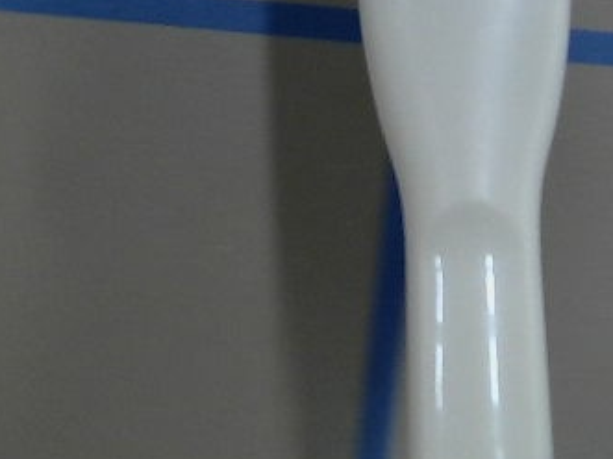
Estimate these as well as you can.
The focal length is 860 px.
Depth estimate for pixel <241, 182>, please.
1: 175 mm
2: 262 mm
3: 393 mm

2

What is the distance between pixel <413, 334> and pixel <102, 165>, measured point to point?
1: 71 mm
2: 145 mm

2

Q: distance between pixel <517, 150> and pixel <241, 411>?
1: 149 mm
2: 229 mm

1

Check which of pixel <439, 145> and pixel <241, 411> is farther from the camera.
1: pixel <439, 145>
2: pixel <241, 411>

2

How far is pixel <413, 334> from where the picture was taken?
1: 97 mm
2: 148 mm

2

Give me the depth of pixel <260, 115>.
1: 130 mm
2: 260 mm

2

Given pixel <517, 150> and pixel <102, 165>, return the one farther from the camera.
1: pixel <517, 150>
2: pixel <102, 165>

2

